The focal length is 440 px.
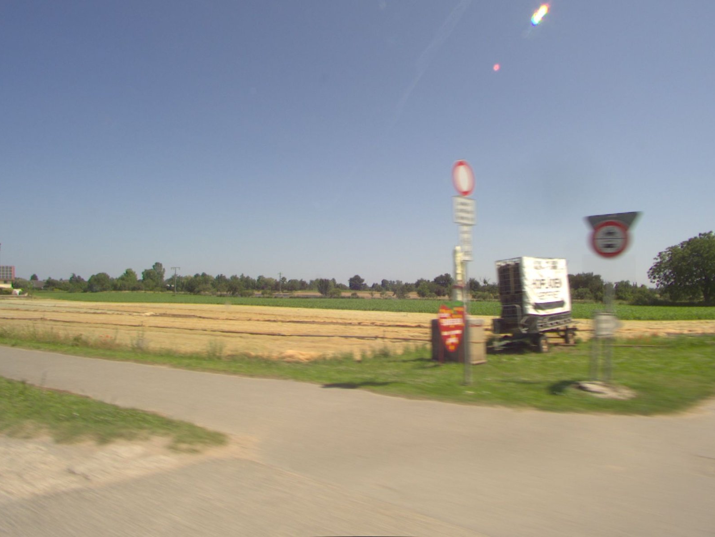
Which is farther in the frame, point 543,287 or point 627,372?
point 543,287

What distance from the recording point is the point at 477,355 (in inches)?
441

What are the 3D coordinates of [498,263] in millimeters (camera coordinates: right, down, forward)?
(4813, -154, 14925)

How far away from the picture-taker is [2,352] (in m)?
12.2

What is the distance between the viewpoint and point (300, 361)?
11732 millimetres

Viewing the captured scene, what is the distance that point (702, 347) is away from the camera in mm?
13301

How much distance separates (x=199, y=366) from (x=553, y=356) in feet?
32.5

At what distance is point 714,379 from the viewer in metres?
8.07

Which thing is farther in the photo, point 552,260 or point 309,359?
point 552,260

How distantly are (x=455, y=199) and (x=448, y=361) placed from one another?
5609 mm

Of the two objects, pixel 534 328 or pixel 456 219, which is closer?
pixel 456 219

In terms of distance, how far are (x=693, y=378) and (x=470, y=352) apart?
4.55m

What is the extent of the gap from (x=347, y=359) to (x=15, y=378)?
7.10 metres

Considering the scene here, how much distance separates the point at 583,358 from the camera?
40.9 feet

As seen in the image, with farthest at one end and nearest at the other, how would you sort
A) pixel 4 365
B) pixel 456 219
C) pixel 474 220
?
pixel 4 365 → pixel 474 220 → pixel 456 219

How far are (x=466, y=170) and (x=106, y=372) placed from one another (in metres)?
7.77

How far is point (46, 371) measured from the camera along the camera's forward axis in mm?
8956

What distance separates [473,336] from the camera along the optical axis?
11.2 metres

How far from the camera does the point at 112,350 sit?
13.0m

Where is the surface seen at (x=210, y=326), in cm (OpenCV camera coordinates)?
(-995, 374, 2986)

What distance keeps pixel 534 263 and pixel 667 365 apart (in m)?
5.48

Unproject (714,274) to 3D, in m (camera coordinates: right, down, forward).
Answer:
(64.25, 0.95, 78.09)

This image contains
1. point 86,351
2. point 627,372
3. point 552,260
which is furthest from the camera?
point 552,260
